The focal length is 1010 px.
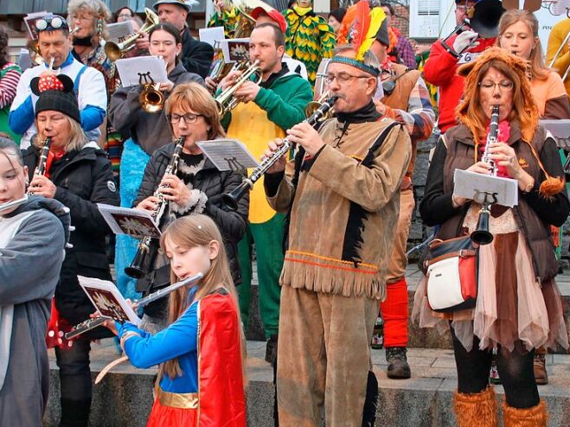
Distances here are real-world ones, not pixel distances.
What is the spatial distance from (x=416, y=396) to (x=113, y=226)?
179 centimetres

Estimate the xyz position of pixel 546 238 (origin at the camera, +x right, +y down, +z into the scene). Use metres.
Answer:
(1.18, 0.11, 4.61)

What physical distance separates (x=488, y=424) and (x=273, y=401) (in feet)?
3.77

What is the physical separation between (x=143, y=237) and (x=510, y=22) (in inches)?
95.0

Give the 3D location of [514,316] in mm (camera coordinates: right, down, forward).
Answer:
(998, 451, 4434)

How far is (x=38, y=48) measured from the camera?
6864mm

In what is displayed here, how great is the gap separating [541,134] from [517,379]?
3.70ft

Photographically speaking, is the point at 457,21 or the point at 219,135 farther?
the point at 457,21

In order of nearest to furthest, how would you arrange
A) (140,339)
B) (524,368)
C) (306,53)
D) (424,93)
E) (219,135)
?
(140,339), (524,368), (219,135), (424,93), (306,53)

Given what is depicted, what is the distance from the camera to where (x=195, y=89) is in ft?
17.0

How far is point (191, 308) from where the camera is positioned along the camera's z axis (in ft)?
12.7

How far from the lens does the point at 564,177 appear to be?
4.65 metres

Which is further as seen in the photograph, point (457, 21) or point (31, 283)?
point (457, 21)

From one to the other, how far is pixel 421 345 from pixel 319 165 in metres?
2.41

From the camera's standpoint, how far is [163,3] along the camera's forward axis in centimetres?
782

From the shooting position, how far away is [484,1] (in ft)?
21.5

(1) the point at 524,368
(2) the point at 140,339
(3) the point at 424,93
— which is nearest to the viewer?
(2) the point at 140,339

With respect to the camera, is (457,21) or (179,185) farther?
(457,21)

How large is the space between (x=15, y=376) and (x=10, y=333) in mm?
170

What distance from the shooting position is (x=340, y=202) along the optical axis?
4.55 metres

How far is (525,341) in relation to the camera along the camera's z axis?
4440mm

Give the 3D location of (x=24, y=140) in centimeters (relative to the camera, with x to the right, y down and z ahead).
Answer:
(-167, -47, 644)

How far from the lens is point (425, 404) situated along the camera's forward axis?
5.18 meters
